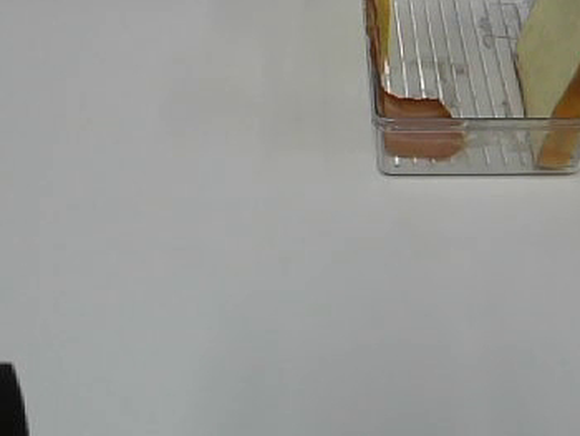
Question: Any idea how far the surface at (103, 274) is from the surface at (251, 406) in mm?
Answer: roughly 109 millimetres

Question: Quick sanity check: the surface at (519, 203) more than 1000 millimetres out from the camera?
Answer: no

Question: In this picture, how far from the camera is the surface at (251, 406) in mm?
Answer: roughly 381 millimetres

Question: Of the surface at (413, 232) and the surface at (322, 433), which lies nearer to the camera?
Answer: the surface at (322, 433)

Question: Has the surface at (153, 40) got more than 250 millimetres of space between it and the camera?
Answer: yes

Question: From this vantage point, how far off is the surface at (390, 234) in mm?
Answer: roughly 446 millimetres

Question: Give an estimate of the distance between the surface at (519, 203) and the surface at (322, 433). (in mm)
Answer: roughly 181 millimetres

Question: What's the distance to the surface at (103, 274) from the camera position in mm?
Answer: roughly 430 millimetres

